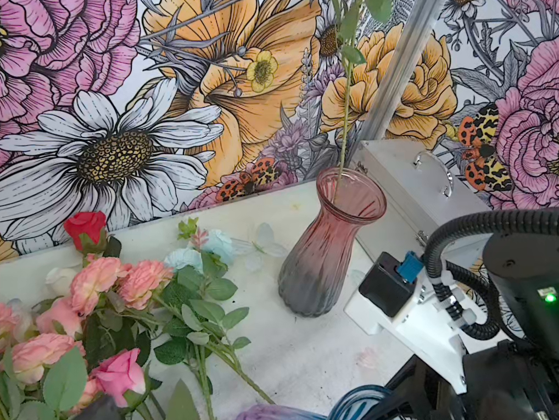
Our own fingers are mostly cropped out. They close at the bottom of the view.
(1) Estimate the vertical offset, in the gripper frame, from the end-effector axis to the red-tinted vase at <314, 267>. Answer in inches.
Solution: down by 9.0 inches
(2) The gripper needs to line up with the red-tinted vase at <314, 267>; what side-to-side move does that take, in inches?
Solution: right by 0.5 inches
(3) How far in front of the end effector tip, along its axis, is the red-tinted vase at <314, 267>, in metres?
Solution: 0.383 metres
